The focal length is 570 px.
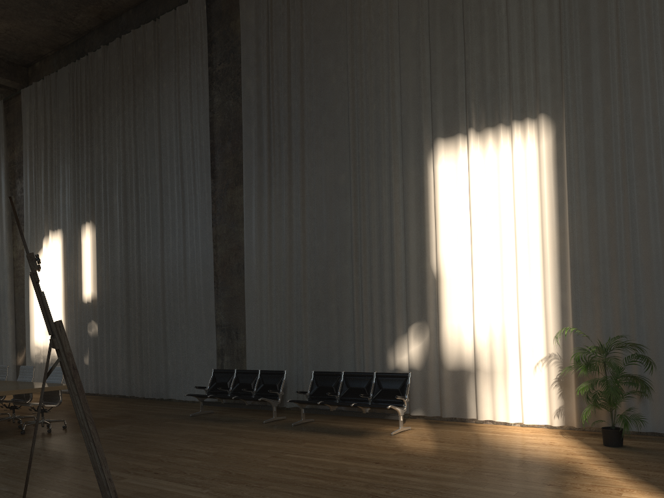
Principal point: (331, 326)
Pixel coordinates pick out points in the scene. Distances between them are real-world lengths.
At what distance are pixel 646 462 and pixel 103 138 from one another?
531 inches

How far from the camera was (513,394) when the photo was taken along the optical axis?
827 cm

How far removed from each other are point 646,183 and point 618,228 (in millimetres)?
631

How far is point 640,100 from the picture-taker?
288 inches

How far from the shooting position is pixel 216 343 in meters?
12.1

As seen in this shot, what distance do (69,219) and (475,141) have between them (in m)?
11.1

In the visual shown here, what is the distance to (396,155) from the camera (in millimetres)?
9378

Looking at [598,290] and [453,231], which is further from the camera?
[453,231]

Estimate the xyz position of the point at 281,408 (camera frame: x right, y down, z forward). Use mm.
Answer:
(-985, 1590, 11031)

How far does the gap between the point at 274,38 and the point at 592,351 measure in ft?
26.8

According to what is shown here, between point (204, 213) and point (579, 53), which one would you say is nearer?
point (579, 53)

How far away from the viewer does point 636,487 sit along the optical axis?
16.6 ft

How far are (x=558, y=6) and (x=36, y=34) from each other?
1309cm

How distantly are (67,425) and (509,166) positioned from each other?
8311mm

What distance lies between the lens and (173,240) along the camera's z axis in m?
12.6

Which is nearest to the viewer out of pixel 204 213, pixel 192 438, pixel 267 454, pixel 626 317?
pixel 267 454

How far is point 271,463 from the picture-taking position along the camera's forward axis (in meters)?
6.43

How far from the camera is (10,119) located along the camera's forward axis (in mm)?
17112

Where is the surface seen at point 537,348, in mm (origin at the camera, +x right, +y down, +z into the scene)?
(2910, 318, 8055)

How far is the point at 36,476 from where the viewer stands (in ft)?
20.0

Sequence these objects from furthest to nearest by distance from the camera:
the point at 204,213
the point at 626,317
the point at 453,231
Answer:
the point at 204,213
the point at 453,231
the point at 626,317

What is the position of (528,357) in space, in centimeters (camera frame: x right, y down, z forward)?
(280, 45, 814)

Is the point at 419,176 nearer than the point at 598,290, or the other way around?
the point at 598,290
